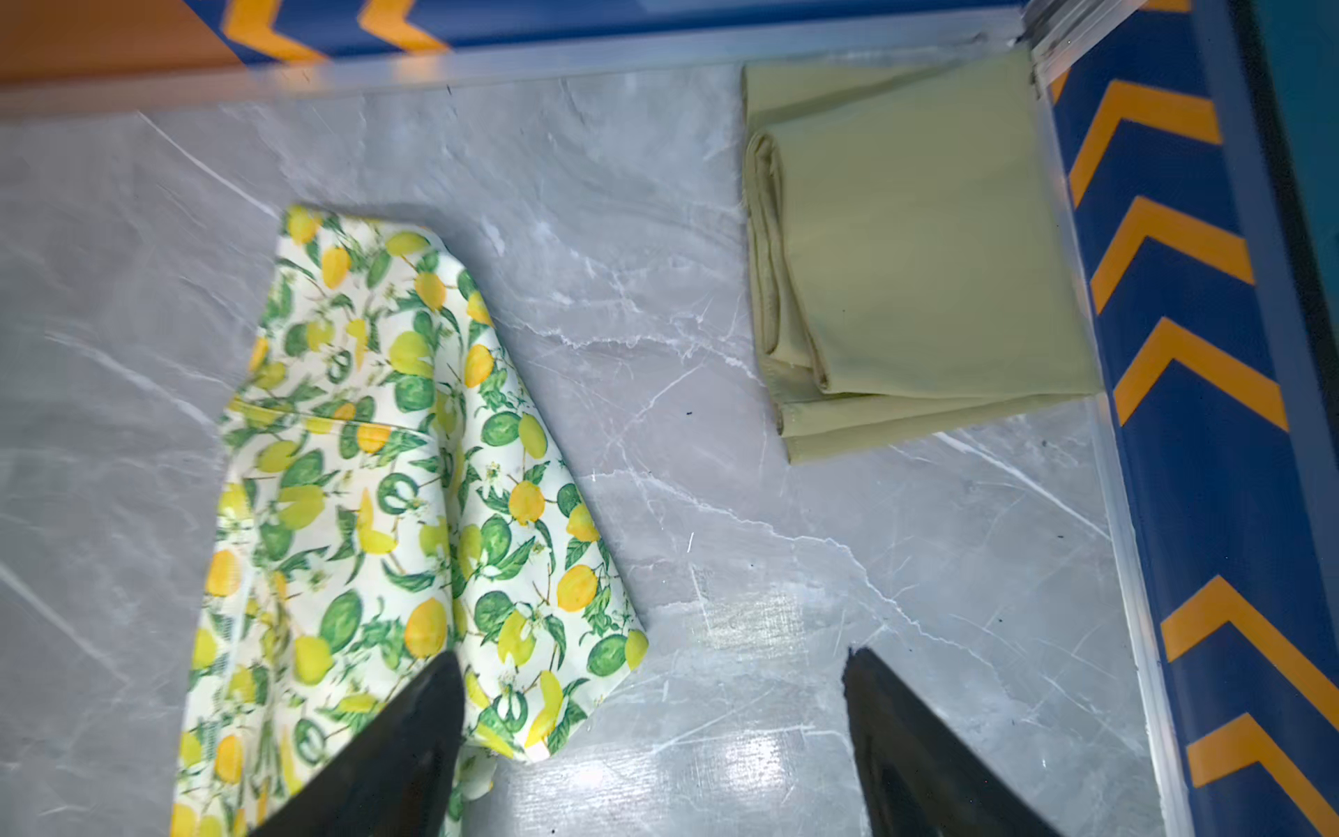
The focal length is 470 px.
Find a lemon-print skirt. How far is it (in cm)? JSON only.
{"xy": [406, 538], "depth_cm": 22.4}
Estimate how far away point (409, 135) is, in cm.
30.6
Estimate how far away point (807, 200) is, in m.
0.28
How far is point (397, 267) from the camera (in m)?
0.27
